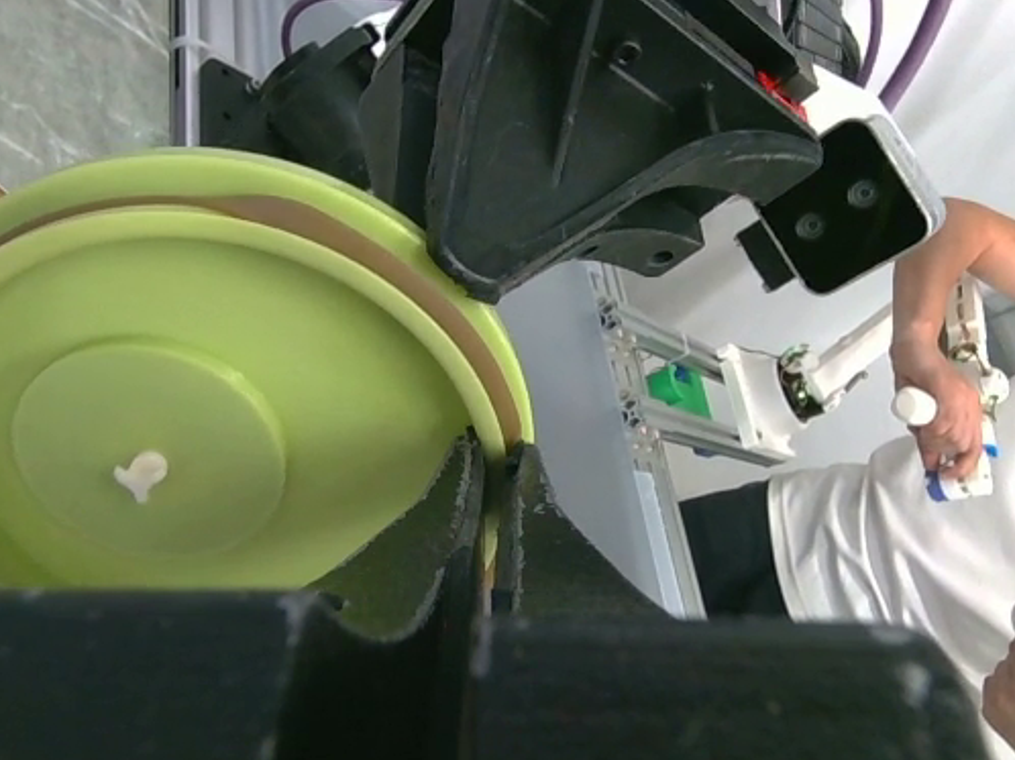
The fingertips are 12.6 in off the table.
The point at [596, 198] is 13.7 in above the table.
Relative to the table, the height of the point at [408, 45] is 12.6 in.
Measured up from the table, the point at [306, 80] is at 5.0 in.
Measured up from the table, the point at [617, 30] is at 14.2 in.
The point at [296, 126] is 4.1 in above the table.
